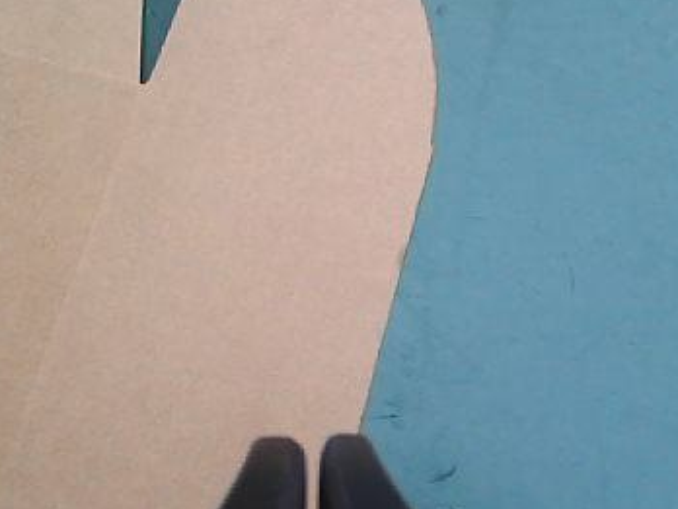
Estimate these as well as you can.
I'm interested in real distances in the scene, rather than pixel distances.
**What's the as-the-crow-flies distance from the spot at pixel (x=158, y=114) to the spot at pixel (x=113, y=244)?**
About 5 cm

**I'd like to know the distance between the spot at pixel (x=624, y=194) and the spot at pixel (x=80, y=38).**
About 19 cm

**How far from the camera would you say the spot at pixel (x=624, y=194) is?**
About 31 cm

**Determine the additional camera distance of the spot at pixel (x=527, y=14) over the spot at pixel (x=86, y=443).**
About 5 cm

